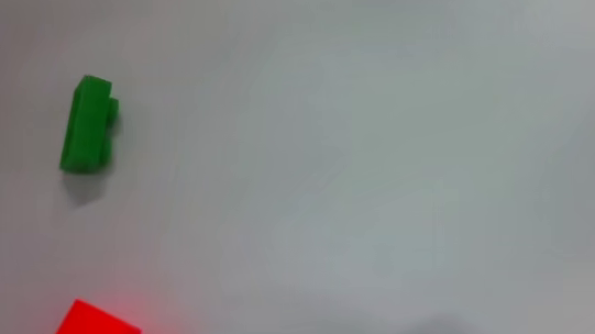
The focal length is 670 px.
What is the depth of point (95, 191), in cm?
23.4
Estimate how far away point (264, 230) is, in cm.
22.8
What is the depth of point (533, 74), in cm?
24.8
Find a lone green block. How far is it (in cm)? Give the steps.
Pixel: (88, 123)
Edges: (83, 174), (101, 78)
Span in pixels = sqrt((101 - 83)^2 + (174 - 78)^2) = 98 px
Actual span ≈ 3.4 cm
Distance from the camera = focal length * actual span / span in pixels = 670 * 3.4 / 98 = 23.2 cm
